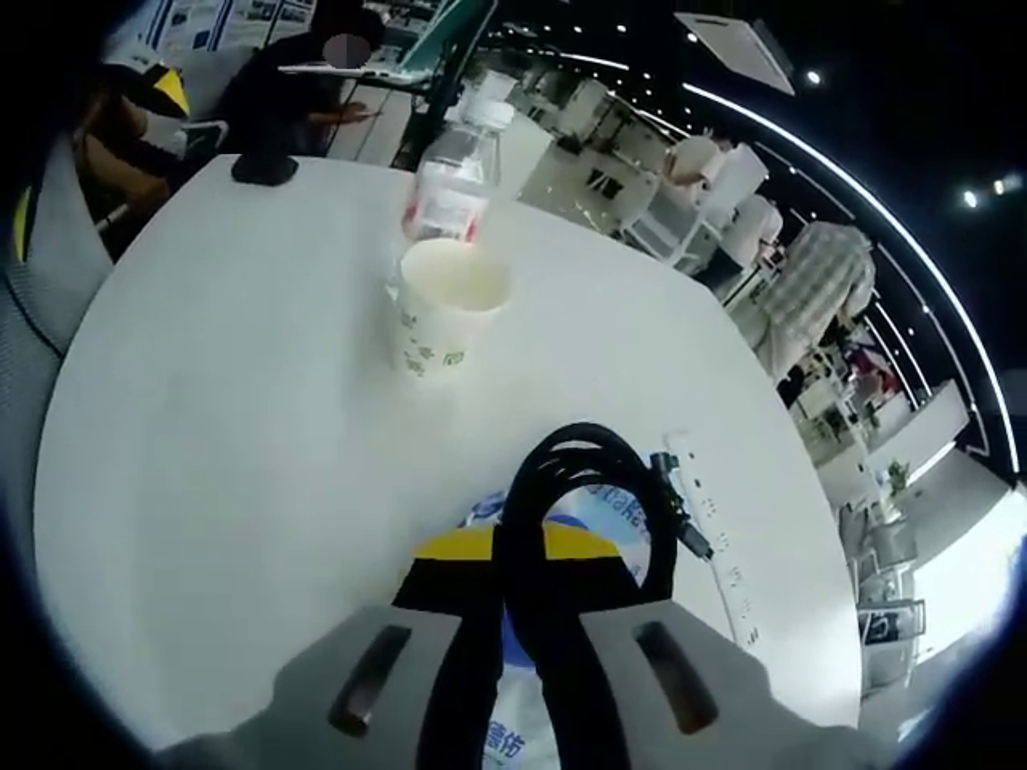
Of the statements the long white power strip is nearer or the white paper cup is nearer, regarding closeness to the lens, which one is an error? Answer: the long white power strip is nearer
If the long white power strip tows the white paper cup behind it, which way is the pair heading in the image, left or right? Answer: right
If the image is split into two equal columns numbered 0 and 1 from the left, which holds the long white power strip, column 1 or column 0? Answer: column 1
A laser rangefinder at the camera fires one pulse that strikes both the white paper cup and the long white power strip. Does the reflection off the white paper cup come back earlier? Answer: yes
